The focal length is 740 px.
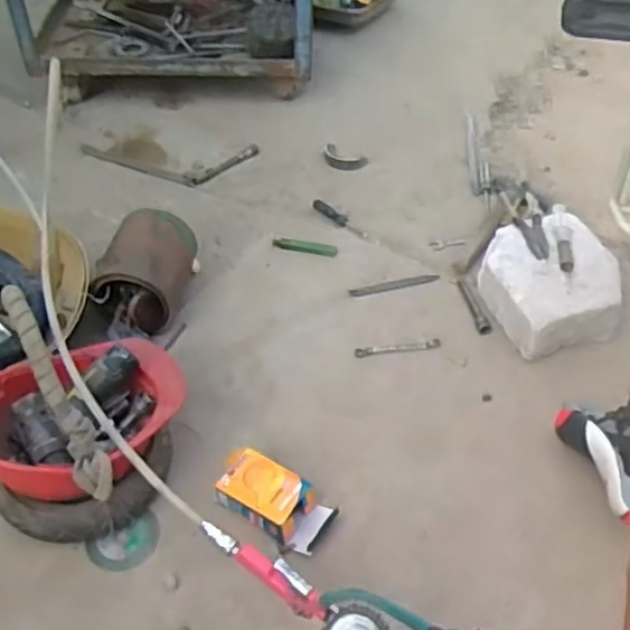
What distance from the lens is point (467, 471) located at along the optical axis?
1.070 meters

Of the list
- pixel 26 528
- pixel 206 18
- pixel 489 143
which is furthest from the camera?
pixel 206 18

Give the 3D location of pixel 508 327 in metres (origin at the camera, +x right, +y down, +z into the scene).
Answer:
(0.314, 0.020, 1.203)

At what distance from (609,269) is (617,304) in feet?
0.214

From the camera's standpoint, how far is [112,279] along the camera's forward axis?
3.844 feet

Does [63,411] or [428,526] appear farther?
[428,526]

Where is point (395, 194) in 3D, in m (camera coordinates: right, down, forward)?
(0.165, -0.248, 1.522)

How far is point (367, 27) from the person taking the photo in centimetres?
202.3

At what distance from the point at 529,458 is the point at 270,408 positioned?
387 mm

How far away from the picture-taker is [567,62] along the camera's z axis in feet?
6.539

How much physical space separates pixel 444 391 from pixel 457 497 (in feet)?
0.575

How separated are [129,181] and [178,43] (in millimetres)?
401

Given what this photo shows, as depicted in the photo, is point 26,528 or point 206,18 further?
point 206,18

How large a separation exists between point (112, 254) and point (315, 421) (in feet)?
1.377

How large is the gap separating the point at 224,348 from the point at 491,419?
425 millimetres

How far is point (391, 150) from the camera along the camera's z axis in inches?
64.41

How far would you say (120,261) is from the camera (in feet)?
3.853

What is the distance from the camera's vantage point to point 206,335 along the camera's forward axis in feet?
3.922

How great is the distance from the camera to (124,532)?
990 mm

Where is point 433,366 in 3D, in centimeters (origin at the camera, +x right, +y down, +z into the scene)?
(18.9, 8.2, 118.1)

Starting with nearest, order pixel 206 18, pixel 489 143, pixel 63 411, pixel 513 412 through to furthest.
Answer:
pixel 63 411 → pixel 513 412 → pixel 489 143 → pixel 206 18

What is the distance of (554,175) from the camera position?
61.72 inches

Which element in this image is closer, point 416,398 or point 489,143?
point 416,398
